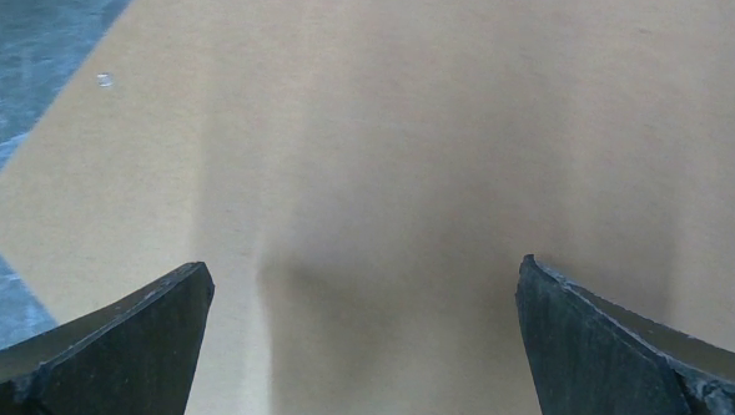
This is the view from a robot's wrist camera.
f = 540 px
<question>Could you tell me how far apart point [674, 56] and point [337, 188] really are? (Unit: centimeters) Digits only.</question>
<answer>10.6</answer>
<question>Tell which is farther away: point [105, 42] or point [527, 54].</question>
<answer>point [105, 42]</answer>
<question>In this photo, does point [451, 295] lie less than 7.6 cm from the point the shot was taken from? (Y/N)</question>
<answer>N</answer>
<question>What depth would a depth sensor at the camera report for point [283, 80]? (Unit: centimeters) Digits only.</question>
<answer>18.0</answer>
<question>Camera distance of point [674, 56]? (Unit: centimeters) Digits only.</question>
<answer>15.3</answer>
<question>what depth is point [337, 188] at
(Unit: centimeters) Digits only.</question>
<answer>17.1</answer>
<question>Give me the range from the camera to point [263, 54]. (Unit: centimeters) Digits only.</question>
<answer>18.2</answer>
